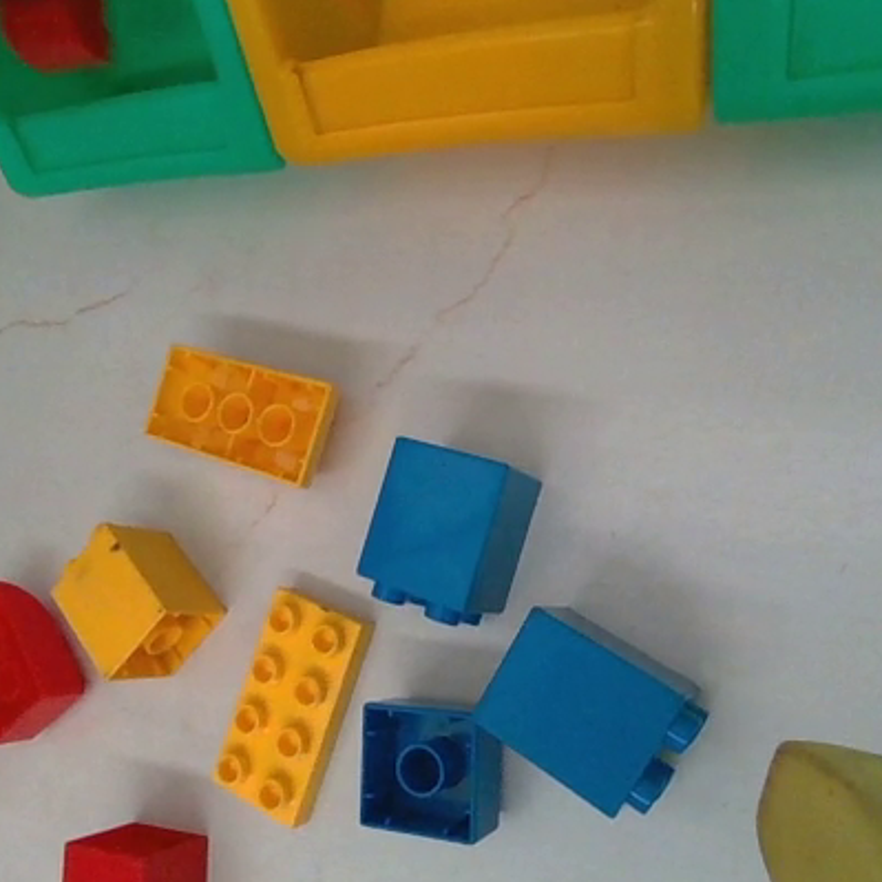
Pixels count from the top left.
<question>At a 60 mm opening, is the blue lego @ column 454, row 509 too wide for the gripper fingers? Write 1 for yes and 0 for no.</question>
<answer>0</answer>
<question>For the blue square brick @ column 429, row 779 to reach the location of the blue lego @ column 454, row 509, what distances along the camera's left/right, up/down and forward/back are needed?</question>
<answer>Right: 5 mm / up: 71 mm / back: 9 mm.</answer>
